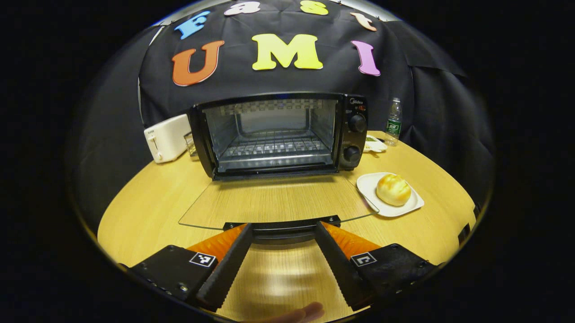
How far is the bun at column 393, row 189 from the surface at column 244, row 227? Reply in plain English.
Measured in 3D, the distance from the bun at column 393, row 189 to the surface at column 244, row 227 is 23.2 centimetres.
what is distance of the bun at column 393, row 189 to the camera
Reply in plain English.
From the lens, the bun at column 393, row 189 is about 18.7 centimetres away.
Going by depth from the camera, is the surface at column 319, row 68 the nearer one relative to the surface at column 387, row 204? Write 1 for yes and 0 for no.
0
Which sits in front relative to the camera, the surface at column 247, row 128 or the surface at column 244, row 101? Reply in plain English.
In the comparison between the surface at column 247, row 128 and the surface at column 244, row 101, the closer to the camera is the surface at column 244, row 101.
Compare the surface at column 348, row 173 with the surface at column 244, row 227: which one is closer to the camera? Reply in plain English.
Of the surface at column 348, row 173 and the surface at column 244, row 227, the camera is closer to the surface at column 244, row 227.
